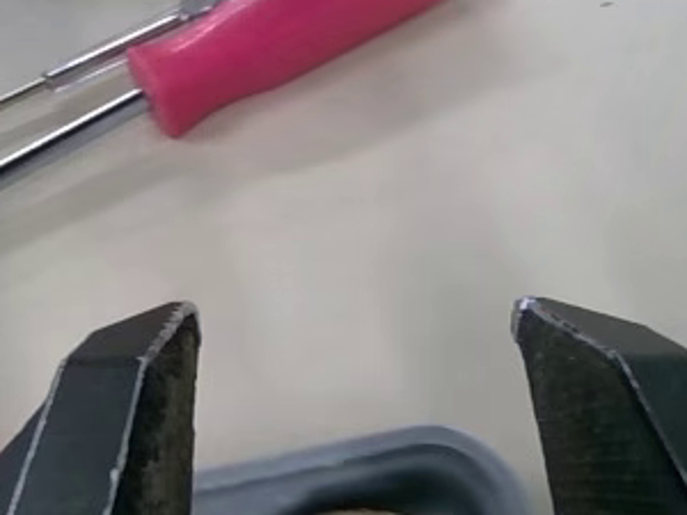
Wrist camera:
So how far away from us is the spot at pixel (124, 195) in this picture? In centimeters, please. 19.3
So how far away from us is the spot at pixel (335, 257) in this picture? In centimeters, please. 18.3
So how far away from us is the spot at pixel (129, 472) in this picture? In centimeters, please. 6.6
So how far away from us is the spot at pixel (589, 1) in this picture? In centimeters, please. 23.0
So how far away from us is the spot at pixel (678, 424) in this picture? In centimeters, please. 7.0
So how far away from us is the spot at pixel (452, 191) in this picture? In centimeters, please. 19.3
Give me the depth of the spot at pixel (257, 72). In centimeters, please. 19.8
